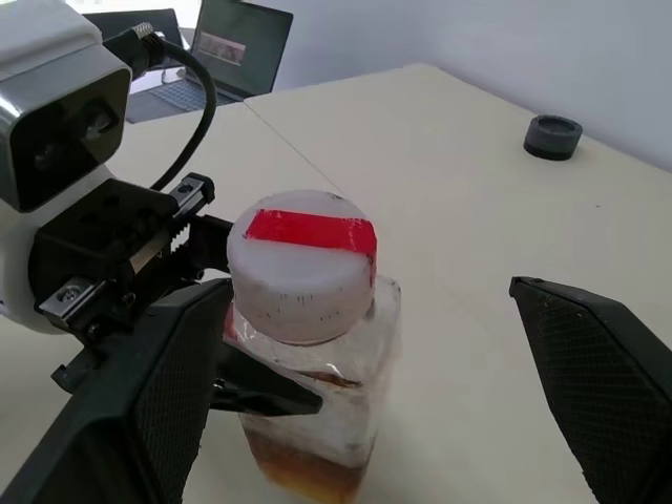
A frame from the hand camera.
Looking at this photo, is the cap near (301, 247) or the laptop near (238, 37) farther from where the picture was taken? The laptop
How wide is the cap near (301, 247) where the fingers would close on it? 3.6 centimetres
